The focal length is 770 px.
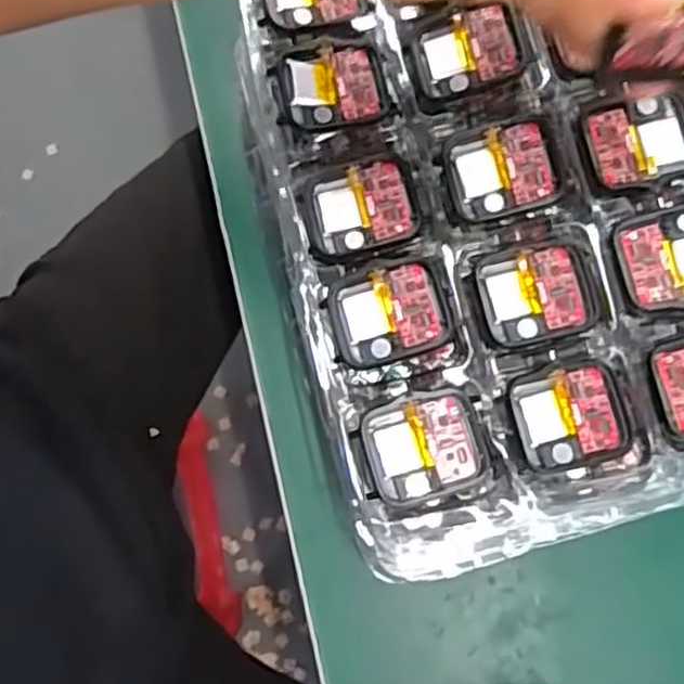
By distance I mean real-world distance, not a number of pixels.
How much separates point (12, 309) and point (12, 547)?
0.257 metres

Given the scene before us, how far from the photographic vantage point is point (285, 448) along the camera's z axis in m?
0.379

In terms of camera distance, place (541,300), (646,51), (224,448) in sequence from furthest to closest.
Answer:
(224,448) → (541,300) → (646,51)

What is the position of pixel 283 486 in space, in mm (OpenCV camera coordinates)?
(-29, 70, 378)

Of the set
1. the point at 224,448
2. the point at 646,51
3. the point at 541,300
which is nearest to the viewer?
the point at 646,51

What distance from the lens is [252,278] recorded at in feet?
1.311

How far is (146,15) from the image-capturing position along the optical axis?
111.0 cm

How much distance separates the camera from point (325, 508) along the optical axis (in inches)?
14.51

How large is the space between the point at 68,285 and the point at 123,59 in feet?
2.189

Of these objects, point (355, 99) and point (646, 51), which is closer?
point (646, 51)

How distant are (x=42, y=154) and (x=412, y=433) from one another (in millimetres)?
1047

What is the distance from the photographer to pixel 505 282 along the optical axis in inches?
11.66

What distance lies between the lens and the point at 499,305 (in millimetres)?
295

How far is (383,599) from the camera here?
1.191ft

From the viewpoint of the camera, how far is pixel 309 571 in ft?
1.198

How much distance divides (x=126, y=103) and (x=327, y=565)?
0.963 m

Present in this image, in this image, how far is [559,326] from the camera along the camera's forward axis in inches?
11.53

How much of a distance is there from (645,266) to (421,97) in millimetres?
111

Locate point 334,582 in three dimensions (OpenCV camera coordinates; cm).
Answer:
(-0.4, 11.3, 36.4)

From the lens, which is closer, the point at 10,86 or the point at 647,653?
the point at 647,653

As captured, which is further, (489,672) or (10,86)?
(10,86)

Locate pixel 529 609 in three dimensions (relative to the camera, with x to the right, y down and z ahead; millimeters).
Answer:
(86, 123, 358)

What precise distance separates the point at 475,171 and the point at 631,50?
0.095 metres
